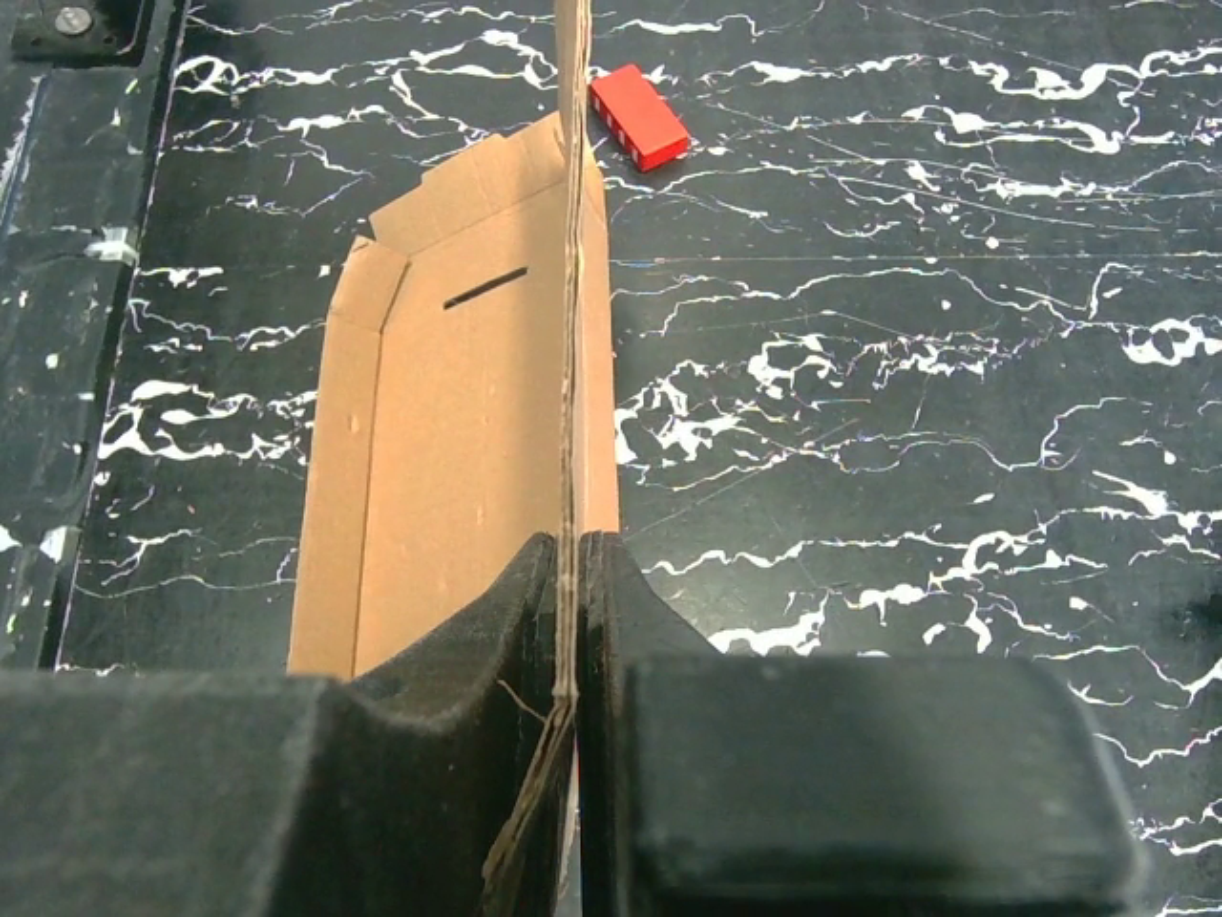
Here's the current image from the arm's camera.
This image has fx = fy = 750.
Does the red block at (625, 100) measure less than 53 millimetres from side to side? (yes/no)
Yes.

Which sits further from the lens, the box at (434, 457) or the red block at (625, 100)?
The red block is deeper.

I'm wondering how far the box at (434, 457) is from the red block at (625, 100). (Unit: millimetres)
I get 223 millimetres.

